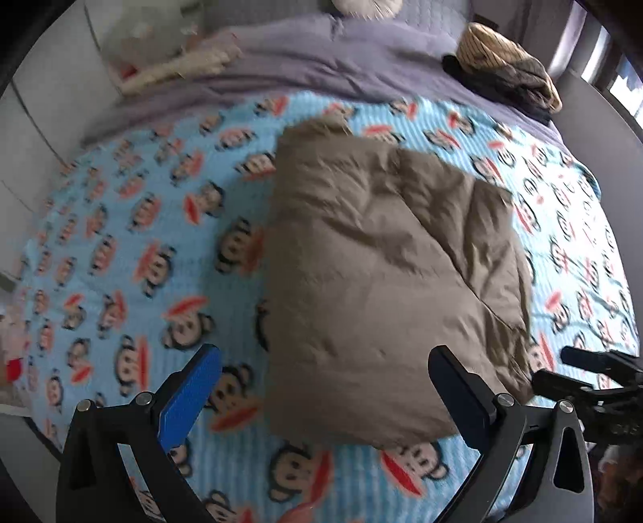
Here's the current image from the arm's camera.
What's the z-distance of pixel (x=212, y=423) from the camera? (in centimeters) Pixel (x=212, y=423) sits about 21.0 centimeters away.
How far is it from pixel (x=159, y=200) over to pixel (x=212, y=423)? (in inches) Best guess: 14.8 inches.
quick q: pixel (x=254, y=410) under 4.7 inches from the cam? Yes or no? no
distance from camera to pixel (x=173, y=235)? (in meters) Pixel (x=173, y=235) sits about 0.334 meters away.
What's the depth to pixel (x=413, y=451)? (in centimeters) Roughly 19.2 centimeters from the viewpoint.
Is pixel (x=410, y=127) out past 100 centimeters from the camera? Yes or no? no
